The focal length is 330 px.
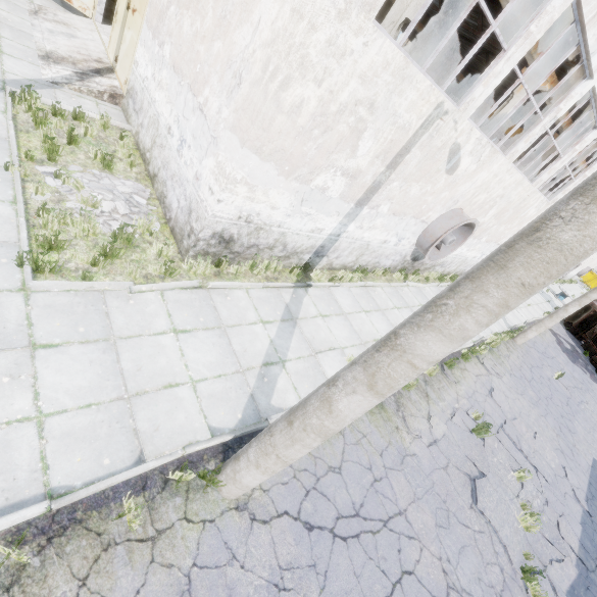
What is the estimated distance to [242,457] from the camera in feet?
14.1

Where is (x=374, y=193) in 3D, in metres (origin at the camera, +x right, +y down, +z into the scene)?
(1.93, -2.70, 8.28)

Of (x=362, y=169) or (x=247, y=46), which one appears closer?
(x=247, y=46)

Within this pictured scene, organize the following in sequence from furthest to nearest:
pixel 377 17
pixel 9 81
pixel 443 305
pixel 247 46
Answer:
pixel 377 17 → pixel 9 81 → pixel 247 46 → pixel 443 305

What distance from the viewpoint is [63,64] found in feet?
30.7

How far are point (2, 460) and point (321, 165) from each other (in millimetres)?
6586

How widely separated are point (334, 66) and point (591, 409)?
66.1ft

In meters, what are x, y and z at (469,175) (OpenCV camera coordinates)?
(5.22, -3.78, 9.82)

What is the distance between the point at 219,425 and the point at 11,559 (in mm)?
2593

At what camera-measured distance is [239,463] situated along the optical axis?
4.32 meters

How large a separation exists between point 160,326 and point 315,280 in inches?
197

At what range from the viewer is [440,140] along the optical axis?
25.5 ft

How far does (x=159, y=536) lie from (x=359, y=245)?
8440mm

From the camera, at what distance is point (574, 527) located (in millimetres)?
8930

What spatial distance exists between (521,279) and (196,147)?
6.45 meters

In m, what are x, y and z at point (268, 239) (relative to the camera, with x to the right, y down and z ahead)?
(-0.71, -1.43, 7.80)

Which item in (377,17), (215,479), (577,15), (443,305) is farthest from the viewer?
(377,17)

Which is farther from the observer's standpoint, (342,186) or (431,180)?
(431,180)

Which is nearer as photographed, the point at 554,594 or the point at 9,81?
the point at 554,594

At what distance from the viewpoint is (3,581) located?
10.4 ft

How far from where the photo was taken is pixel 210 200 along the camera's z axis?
6.25 meters

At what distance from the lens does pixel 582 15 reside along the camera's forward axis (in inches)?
262

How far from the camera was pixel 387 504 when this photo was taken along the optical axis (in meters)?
6.11
